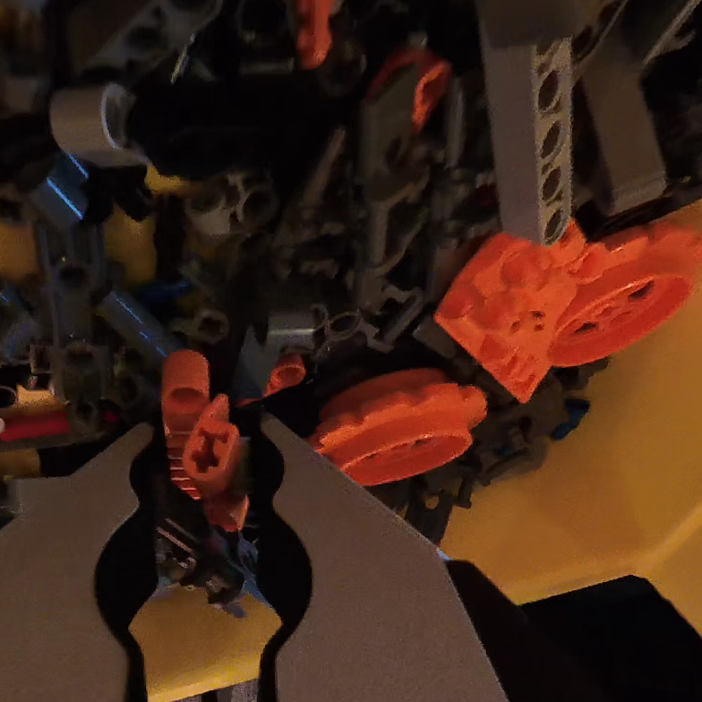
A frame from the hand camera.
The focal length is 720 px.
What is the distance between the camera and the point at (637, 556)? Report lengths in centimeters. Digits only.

21.1

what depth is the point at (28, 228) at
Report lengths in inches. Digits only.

4.7

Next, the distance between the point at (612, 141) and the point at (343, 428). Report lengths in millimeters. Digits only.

64

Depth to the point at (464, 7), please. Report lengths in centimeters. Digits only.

11.5

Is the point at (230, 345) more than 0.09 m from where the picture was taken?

Yes.

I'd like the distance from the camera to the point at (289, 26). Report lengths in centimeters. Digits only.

10.2

